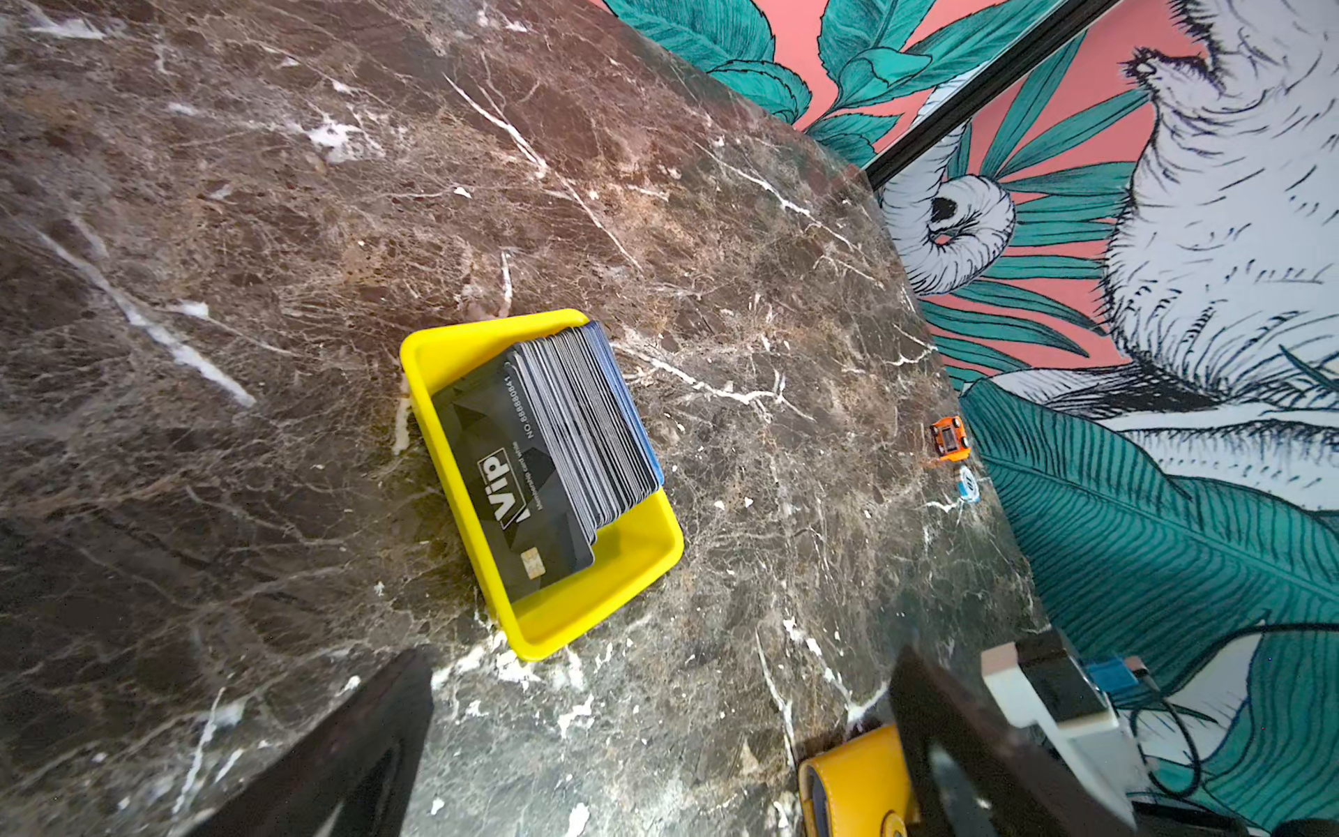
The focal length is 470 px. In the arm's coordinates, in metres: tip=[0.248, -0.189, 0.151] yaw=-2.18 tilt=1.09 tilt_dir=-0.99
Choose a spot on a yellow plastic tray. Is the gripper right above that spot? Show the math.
Yellow plastic tray: pixel (639, 545)
Spot straight below the gripper: (449, 678)
Error right in the image ≈ 0.077 m
Error up in the image ≈ 0.057 m
Image right, in the arm's axes = (cos(yaw), sin(yaw)) = (cos(-2.18), sin(-2.18)) = (-0.572, -0.820)
Image up, in the arm's axes = (-sin(yaw), cos(yaw)) = (0.820, -0.572)
Move = error right × image right + error up × image up = 0.077 × (-0.572, -0.820) + 0.057 × (0.820, -0.572) = (0.003, -0.096) m
Goal = tip + move = (0.248, -0.189) + (0.003, -0.096) = (0.251, -0.285) m
Distance to move = √(0.003² + (-0.096)²) = 0.096 m
Lined up (within 0.02 m)? 0.096 ≥ 0.02, so no
